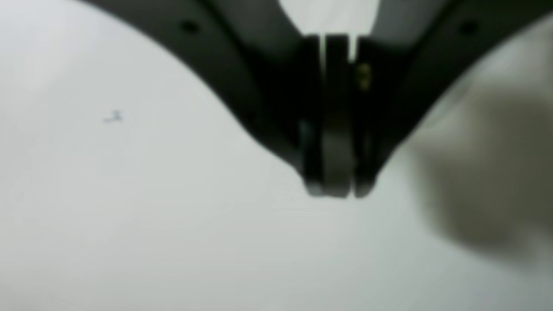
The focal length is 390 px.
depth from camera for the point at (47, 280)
That's 180 mm.
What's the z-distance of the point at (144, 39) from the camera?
171 mm or so.
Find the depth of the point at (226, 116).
175 mm.
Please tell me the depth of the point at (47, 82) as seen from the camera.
Maybe 172 mm.
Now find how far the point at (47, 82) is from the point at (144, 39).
Somewhere around 41 mm.
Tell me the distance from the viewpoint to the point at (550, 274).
It's about 188 mm away.
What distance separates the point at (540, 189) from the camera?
Estimated at 182 mm.
